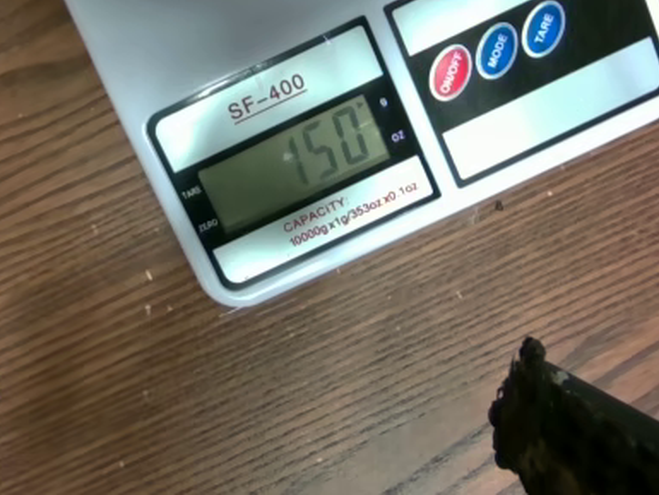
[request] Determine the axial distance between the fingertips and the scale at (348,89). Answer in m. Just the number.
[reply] 0.082
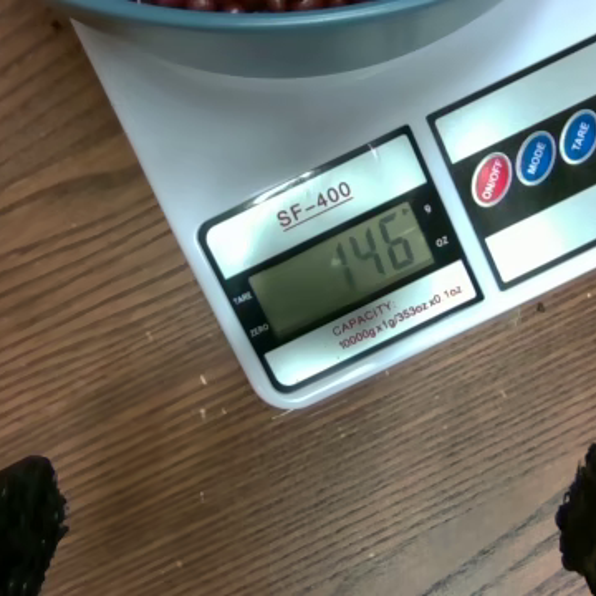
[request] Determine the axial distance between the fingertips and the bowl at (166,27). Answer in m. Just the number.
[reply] 0.014
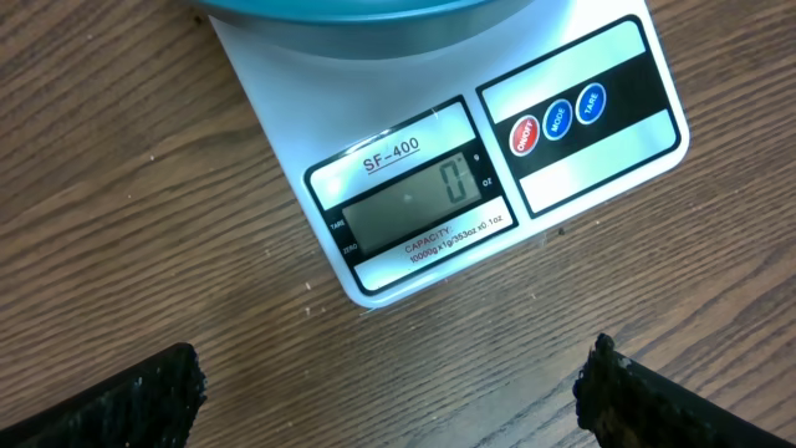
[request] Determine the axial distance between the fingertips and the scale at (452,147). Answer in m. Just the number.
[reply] 0.083
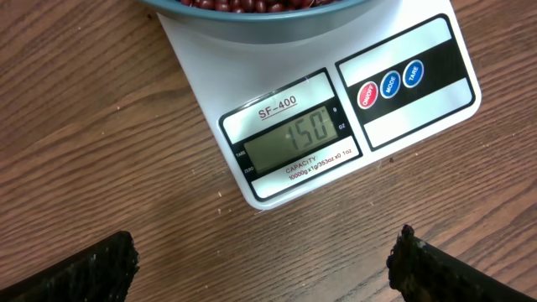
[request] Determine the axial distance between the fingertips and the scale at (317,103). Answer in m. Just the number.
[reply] 0.082
